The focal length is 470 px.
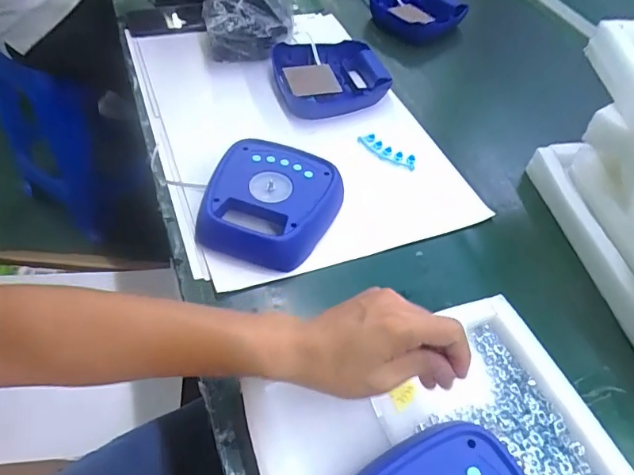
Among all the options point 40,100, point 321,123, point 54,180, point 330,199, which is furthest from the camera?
point 54,180

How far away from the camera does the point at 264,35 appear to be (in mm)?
779

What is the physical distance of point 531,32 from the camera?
1099 millimetres

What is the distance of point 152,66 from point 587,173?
32.43 inches

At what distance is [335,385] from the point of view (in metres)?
0.371

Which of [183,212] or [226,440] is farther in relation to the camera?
[183,212]

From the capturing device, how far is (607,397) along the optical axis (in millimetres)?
487

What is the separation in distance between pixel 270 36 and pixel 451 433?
0.665 meters

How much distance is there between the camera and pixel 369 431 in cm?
43.8

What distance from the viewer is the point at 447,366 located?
0.383 metres

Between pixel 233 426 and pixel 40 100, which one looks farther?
pixel 40 100

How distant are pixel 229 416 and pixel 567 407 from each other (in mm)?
318

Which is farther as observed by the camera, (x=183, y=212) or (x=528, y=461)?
(x=183, y=212)

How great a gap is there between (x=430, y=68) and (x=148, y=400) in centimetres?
79.7

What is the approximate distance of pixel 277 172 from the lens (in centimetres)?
59.6

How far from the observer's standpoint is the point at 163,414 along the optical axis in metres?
0.693

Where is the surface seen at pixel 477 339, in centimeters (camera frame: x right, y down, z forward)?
(16.8, 10.6, 49.6)

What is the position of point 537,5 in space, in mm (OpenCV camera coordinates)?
(510, -535, 1096)

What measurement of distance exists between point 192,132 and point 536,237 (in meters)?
0.875

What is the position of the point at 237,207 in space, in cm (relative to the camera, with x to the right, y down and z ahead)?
(-9.5, -3.6, 56.7)

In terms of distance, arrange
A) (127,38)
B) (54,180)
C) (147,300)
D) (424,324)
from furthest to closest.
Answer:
(54,180)
(127,38)
(147,300)
(424,324)

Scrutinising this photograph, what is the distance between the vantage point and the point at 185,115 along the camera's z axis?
3.767 feet

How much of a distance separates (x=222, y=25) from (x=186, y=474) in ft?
2.268
